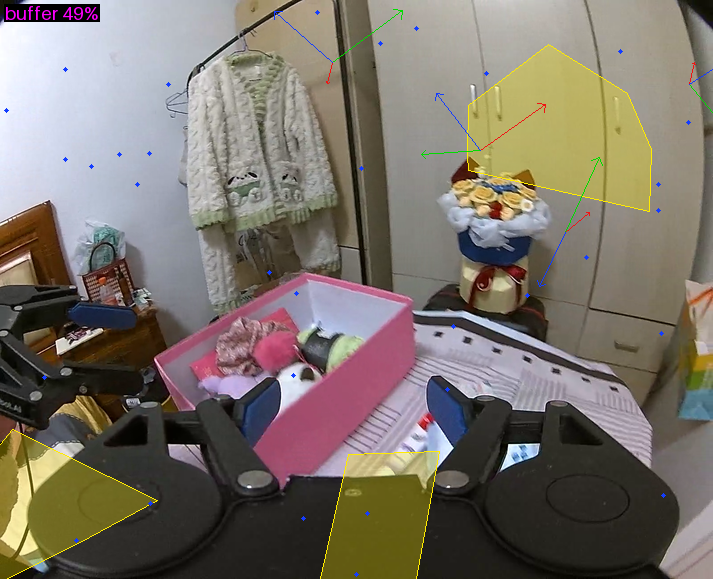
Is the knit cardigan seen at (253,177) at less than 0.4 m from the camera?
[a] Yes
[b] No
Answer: [b]
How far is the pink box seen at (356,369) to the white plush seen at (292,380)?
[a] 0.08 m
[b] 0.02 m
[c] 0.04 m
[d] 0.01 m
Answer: [a]
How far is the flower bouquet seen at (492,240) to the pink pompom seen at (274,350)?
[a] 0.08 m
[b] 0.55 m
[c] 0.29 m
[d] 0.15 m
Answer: [b]
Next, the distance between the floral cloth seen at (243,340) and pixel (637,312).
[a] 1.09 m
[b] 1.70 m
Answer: [a]
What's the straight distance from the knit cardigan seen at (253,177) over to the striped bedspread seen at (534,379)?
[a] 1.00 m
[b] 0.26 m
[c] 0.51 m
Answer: [a]
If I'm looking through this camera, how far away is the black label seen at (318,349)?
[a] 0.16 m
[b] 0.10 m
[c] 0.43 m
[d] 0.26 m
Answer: [c]
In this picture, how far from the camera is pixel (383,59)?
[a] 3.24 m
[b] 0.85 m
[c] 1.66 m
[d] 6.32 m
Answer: [b]
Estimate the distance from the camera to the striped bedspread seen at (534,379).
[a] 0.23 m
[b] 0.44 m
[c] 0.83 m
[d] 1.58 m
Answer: [b]
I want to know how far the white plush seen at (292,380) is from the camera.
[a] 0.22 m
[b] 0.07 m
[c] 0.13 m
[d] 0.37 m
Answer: [d]
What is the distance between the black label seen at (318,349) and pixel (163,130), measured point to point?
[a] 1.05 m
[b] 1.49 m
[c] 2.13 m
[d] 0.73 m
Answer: [b]
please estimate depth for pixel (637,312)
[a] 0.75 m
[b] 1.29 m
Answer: [a]
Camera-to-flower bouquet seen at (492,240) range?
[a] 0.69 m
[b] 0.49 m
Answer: [a]
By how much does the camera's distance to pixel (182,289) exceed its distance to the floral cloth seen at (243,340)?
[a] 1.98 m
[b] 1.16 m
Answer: [b]
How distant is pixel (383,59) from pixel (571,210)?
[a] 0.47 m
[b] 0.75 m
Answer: [b]
